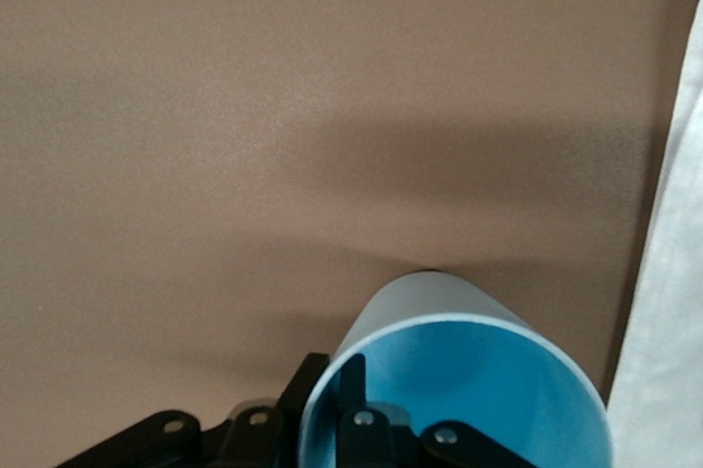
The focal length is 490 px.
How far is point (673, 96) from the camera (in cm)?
18.0
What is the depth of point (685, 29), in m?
0.176
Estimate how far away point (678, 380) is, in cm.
19.2
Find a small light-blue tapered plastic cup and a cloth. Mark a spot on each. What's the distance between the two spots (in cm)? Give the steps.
Small light-blue tapered plastic cup: at (451, 356), depth ≈ 19.9 cm
Cloth: at (683, 410), depth ≈ 19.4 cm
Difference across the image ≈ 9.5 cm
Depth difference = 19.9 - 19.4 = 0.5 cm
Total distance = √(difference across the image² + depth difference²) = √(9.5² + 0.5²) = 9.5 cm
